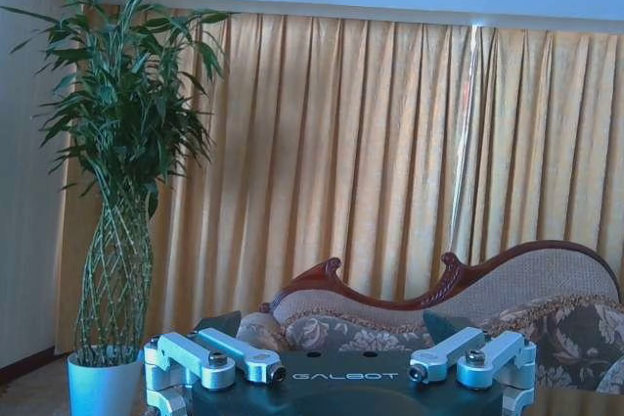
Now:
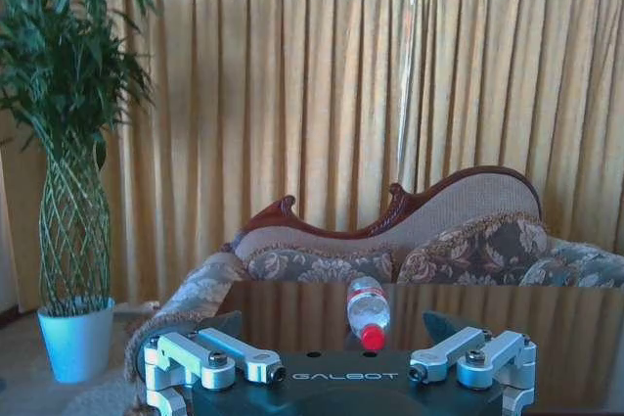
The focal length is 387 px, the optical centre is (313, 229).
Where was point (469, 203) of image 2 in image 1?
[535, 280]
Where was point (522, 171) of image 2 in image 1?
[594, 249]
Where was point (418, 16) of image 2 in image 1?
[476, 85]
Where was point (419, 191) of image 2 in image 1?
[474, 263]
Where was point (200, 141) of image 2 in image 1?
[249, 197]
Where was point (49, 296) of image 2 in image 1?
[82, 342]
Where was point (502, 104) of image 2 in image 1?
[567, 176]
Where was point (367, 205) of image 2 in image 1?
[416, 274]
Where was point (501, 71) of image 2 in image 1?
[566, 143]
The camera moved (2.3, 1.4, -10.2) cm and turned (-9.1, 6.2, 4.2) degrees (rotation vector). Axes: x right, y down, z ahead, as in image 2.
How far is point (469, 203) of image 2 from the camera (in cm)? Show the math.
Match in image 1: (535, 280)
Lens distortion: small
Corrected for the turn = (535, 280) rotated by (9.1, -6.2, -4.2) degrees = (482, 203)
Shift in x = 482 - 469 = 13 px
Pixels from centre = 482 - 313 = 169 px
Depth = (focal length * move right - pixels from centre * move ahead) / shift = (387 * 2.3 - 169 * (-10.2)) / 13 = (890.1 - (-1723.8)) / 13 = 2613.9 / 13 = 201.1 cm
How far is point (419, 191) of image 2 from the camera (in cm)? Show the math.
Match in image 1: (474, 263)
Lens distortion: small
Corrected for the turn = (474, 263) rotated by (9.1, -6.2, -4.2) degrees = (427, 191)
Shift in x = 427 - 419 = 8 px, too small to triangulate
Estimated depth ~ 254.1 cm
